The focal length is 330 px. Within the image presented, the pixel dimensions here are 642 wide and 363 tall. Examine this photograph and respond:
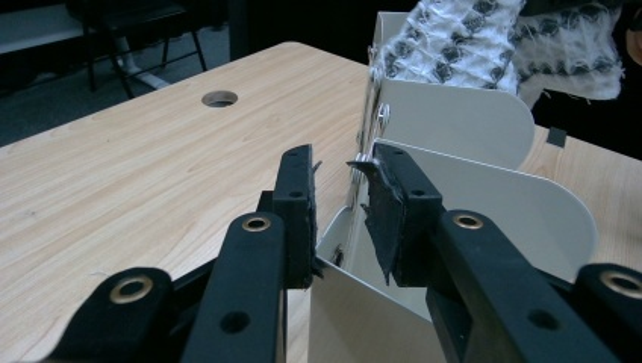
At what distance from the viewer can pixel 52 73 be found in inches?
69.48

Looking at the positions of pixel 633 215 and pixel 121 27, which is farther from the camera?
pixel 121 27

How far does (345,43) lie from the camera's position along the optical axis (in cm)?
122.8

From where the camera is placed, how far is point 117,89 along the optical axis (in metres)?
1.71

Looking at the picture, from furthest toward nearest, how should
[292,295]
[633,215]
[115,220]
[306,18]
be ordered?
[306,18]
[633,215]
[115,220]
[292,295]

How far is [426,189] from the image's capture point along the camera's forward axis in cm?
8.3

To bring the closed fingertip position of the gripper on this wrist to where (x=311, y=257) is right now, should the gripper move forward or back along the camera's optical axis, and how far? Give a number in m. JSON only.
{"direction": "back", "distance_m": 0.024}

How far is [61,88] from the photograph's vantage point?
1698 millimetres

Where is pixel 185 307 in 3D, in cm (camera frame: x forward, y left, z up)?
(6.7, 2.8, -2.6)

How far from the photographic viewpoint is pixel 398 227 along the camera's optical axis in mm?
84

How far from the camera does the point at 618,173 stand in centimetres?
38.2

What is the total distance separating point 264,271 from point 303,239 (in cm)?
2.4

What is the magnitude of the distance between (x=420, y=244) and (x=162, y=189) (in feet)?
0.98

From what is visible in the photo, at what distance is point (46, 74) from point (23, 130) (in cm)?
51.2

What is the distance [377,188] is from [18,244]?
31.7cm

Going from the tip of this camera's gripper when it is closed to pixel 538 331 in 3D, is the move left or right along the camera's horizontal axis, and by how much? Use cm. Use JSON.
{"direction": "right", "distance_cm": 2.2}

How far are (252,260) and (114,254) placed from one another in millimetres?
259

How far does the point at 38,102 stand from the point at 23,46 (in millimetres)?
275

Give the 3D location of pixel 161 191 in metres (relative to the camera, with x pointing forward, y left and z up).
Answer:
(0.321, 0.156, -0.009)

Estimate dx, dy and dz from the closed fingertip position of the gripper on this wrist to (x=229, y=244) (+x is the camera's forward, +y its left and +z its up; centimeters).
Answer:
(-4.4, 2.9, -1.1)

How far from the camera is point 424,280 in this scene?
89 millimetres

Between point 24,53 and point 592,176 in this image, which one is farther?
point 24,53

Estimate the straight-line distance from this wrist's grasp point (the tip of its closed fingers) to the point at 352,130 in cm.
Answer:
31.8

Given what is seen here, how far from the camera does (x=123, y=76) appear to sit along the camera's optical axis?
1429 millimetres

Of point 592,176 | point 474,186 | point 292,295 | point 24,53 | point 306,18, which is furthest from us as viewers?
point 24,53

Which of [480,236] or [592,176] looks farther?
[592,176]

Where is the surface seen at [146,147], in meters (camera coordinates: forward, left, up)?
(0.371, 0.198, 0.039)
